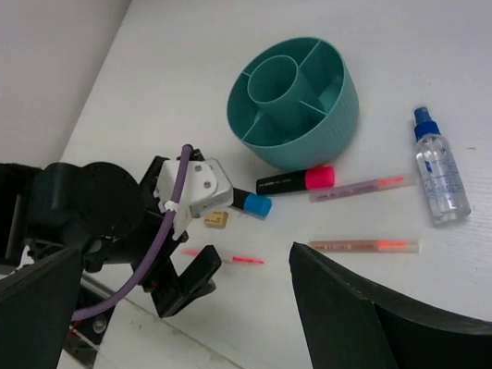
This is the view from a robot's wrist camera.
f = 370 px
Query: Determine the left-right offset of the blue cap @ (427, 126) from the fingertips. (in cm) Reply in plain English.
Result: Roughly 25 cm right for the blue cap @ (427, 126).
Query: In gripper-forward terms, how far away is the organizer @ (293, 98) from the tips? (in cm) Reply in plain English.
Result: That'd be 27 cm.
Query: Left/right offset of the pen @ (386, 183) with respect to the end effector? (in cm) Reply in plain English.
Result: Looks like 22 cm right.
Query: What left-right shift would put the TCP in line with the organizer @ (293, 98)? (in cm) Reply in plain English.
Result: Probably 11 cm right.
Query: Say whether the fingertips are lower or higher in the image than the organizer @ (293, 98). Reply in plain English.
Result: In the image, the fingertips appear lower than the organizer @ (293, 98).
